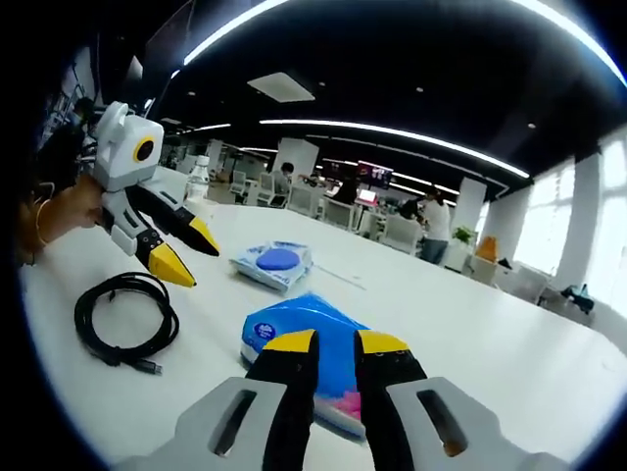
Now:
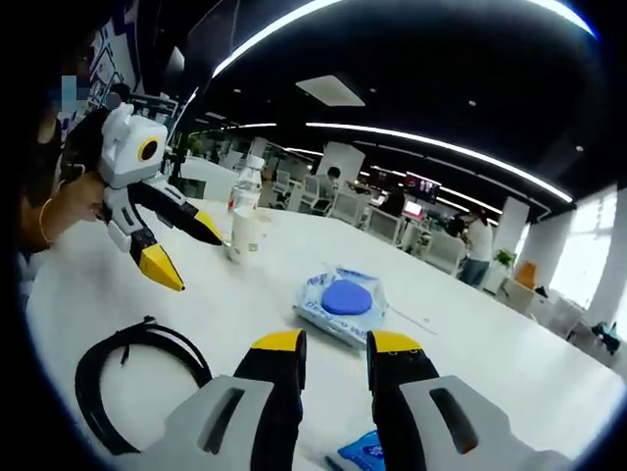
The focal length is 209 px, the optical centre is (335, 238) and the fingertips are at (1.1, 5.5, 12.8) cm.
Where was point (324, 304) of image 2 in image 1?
[258, 263]
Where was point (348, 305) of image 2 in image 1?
[277, 262]
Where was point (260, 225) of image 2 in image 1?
[207, 207]
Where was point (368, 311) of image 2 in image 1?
[294, 267]
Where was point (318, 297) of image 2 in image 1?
[254, 260]
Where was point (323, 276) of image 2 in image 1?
[262, 247]
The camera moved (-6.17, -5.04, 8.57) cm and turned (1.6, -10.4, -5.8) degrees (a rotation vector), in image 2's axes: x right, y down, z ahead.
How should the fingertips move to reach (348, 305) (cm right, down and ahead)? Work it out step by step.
In image 1: (277, 262)
Lens distortion: small
With the camera's turn undone = (277, 262) rotated by (-1.6, 10.4, 5.8) degrees = (314, 263)
Disparity in y = 263 - 305 = -42 px
Pixels from centre = 263 - 238 = 25 px
Depth = (focal length * move down - pixels from centre * move ahead) / disparity = (209 * (-5.04) - 25 * 8.57) / (-42) = (-1053.36 - 214.25) / (-42) = -1267.61 / (-42) = 30.2 cm
Right of the camera ~ 2.0 cm
Down from the camera ~ 10.1 cm
From the fingertips = (right, down, depth) - fingertips = (2.0, 10.1, 30.2) - (1.1, 5.5, 12.8) = (0.9, 4.6, 17.4) cm
Between the fingers? no
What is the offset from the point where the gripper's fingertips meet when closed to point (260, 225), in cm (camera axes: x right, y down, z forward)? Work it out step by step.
In image 1: (207, 207)
Lens distortion: too large to triangulate
Depth by eye ~ 31.3 cm
Right of the camera ~ -11.8 cm
Down from the camera ~ -2.1 cm
From the fingertips = (right, down, depth) - fingertips = (-11.8, -2.1, 31.3) - (1.1, 5.5, 12.8) = (-12.9, -7.6, 18.5) cm
Between the fingers? no
